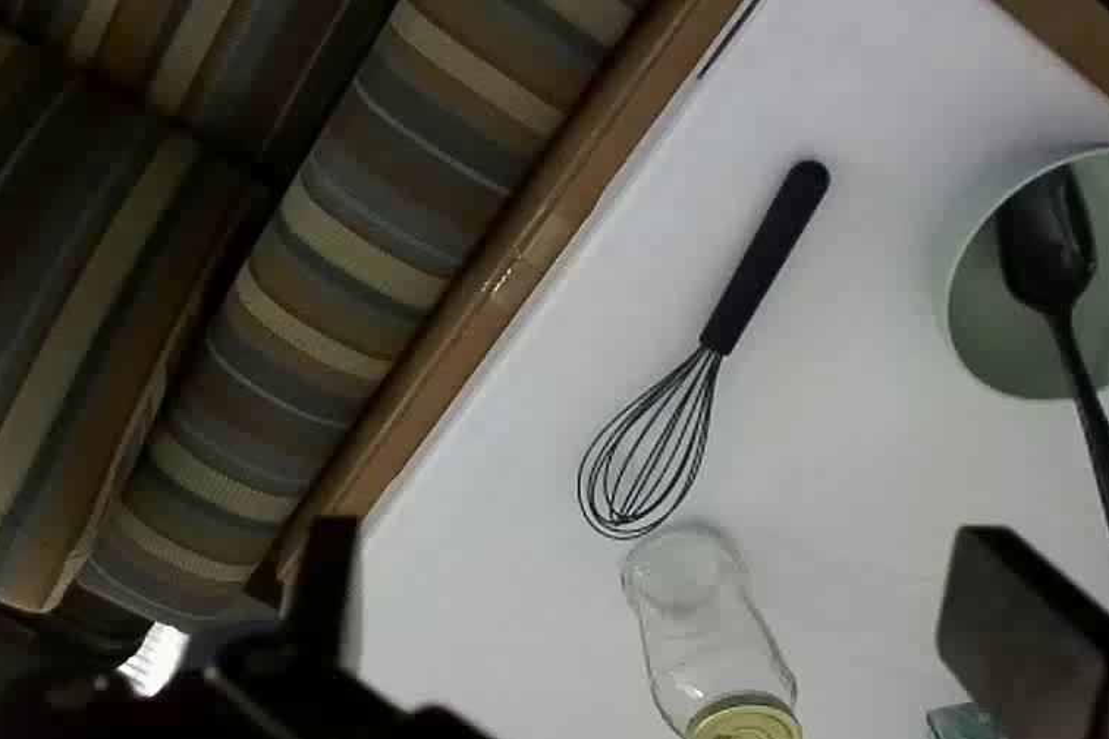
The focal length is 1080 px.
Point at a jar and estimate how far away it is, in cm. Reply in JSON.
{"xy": [703, 632], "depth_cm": 67.4}
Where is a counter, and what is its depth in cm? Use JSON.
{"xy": [550, 219], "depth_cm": 69.0}
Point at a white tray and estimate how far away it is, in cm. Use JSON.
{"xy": [484, 625], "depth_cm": 80.4}
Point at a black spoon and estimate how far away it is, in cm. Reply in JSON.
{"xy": [1089, 409], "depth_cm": 62.3}
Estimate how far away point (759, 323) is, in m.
0.69
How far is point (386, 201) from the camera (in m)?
0.69
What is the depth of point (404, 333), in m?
0.75
